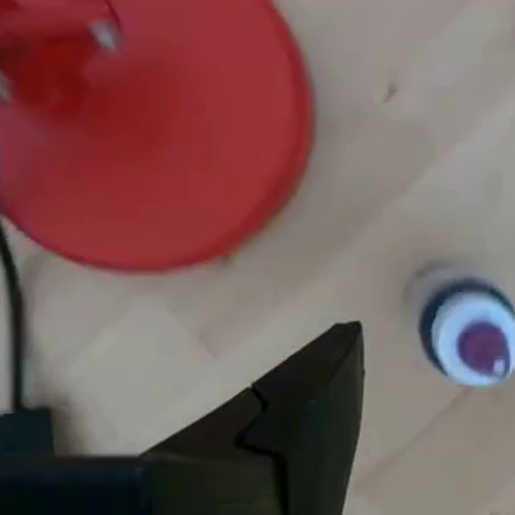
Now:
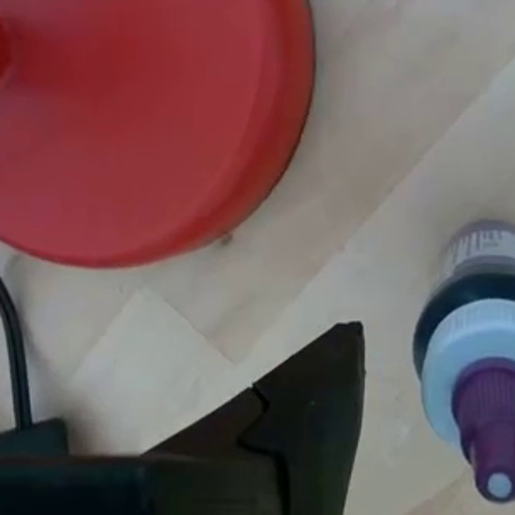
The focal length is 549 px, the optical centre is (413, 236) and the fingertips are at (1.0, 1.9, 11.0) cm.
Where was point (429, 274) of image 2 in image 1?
[390, 299]
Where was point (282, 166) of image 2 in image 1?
[282, 208]
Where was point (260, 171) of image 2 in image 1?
[265, 209]
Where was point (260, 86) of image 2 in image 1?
[280, 149]
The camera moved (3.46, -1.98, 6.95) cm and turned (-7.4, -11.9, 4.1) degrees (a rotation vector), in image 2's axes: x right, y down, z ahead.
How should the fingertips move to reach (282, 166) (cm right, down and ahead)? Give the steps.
Same point in image 1: (282, 208)
Lens distortion: small
Corrected for the turn = (282, 208) rotated by (7.4, 11.9, -4.1) degrees = (393, 143)
Parallax in x = 393 − 282 = 111 px
Pixels from centre = 393 − 413 = -20 px
Depth = (focal length × move right − pixels from centre × move ahead) ÷ parallax = (549 × 3.46 − (-20) × 6.95) ÷ 111 = (1899.54 − (-139)) ÷ 111 = 2038.54 ÷ 111 = 18.4 cm
Right of the camera = (x − centre x) × depth ÷ focal length = (282 − 413) × 18.4 ÷ 549 = -4.4 cm
Down from the camera = (y − centre y) × depth ÷ focal length = (166 − 236) × 18.4 ÷ 549 = -2.3 cm
Offset = (right, down, depth) − fingertips = (-4.4, -2.3, 18.4) − (1.0, 1.9, 11.0) = (-5.4, -4.2, 7.4) cm
Is that point where the fingertips would close? no
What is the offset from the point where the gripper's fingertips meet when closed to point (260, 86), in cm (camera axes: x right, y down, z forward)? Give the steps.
Same point in image 1: (280, 149)
Lens distortion: small
Corrected for the turn = (280, 149) rotated by (7.4, 11.9, -4.1) degrees = (386, 84)
Parallax in x = 386 − 260 = 126 px
Pixels from centre = 386 − 413 = -27 px
Depth = (focal length × move right − pixels from centre × move ahead) ÷ parallax = (549 × 3.46 − (-27) × 6.95) ÷ 126 = (1899.54 − (-187.65)) ÷ 126 = 2087.19 ÷ 126 = 16.6 cm
Right of the camera = (x − centre x) × depth ÷ focal length = (260 − 413) × 16.6 ÷ 549 = -4.6 cm
Down from the camera = (y − centre y) × depth ÷ focal length = (86 − 236) × 16.6 ÷ 549 = -4.5 cm
Offset = (right, down, depth) − fingertips = (-4.6, -4.5, 16.6) − (1.0, 1.9, 11.0) = (-5.6, -6.4, 5.6) cm
Is that point where the fingertips would close? no
